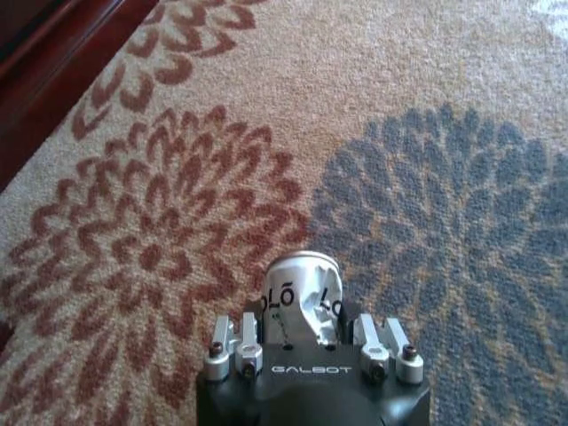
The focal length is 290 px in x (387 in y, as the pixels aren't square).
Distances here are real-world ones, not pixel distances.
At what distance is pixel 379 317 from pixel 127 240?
232 mm

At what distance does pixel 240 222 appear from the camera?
0.871 ft

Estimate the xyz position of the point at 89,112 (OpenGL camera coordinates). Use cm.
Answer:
(-25.7, 10.2, -37.2)

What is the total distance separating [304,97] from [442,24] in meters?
0.192

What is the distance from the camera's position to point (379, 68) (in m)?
0.336

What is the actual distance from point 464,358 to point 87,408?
269 mm

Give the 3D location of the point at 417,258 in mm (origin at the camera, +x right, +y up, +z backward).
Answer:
(104, -25, -229)

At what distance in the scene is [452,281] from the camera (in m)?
0.217

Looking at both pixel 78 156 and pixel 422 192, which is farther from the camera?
pixel 78 156

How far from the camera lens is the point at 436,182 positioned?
0.258 metres

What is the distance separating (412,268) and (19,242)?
1.229 feet

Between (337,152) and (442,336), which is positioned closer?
(442,336)

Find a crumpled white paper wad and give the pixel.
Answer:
(304, 297)

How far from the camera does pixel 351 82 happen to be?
0.331 m

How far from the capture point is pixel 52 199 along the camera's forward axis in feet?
1.018

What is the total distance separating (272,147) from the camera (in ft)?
0.990

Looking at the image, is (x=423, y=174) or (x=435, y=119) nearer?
(x=423, y=174)

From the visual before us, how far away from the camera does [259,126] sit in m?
0.318
